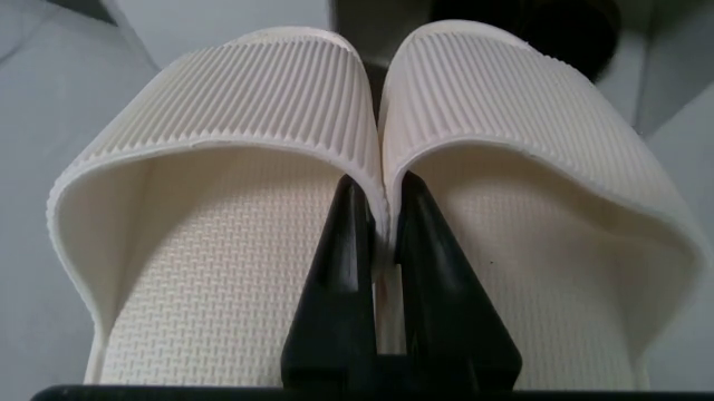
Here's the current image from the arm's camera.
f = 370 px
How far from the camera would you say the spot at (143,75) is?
The distance between the lens and the spot at (143,75) is 0.907 m.

